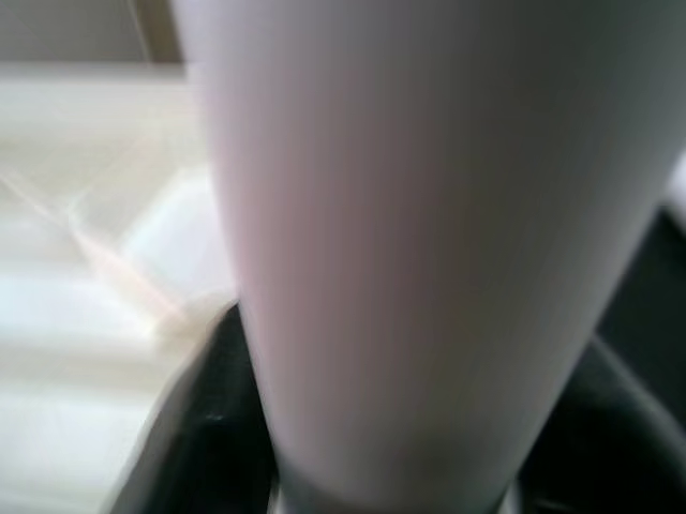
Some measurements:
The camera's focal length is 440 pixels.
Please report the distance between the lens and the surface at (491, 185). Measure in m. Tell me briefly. Looks like 0.041 metres.
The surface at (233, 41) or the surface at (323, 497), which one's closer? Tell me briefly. Closer: the surface at (233, 41)
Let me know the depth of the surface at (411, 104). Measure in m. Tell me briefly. Somewhere near 0.038 metres.
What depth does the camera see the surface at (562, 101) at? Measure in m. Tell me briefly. Close to 0.037 metres.
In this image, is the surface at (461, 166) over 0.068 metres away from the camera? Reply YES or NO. NO
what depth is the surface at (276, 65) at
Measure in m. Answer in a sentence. I'd say 0.040 metres.
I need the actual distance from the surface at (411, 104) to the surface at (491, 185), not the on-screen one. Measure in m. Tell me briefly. Approximately 0.011 metres.
